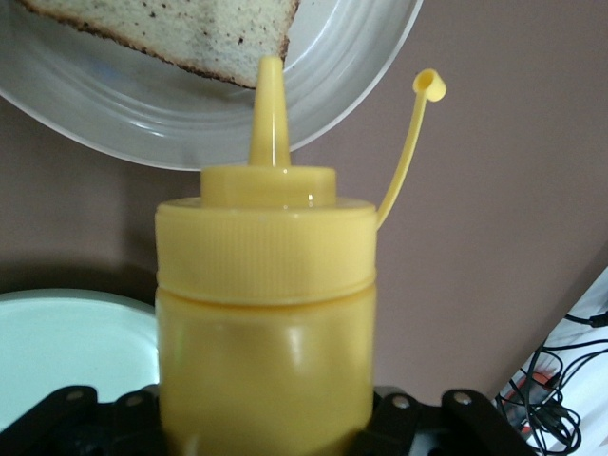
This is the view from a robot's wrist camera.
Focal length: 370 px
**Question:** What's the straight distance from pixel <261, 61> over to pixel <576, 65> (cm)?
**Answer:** Approximately 24.9 centimeters.

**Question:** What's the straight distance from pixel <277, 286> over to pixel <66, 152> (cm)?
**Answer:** Approximately 16.2 centimeters.

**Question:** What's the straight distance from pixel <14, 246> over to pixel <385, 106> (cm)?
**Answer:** Approximately 22.2 centimeters.

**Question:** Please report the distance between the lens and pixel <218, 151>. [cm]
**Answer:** About 18.3 centimeters.

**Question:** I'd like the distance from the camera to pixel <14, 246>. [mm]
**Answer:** Estimated at 197 millimeters.

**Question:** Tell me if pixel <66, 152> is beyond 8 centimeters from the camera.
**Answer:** Yes

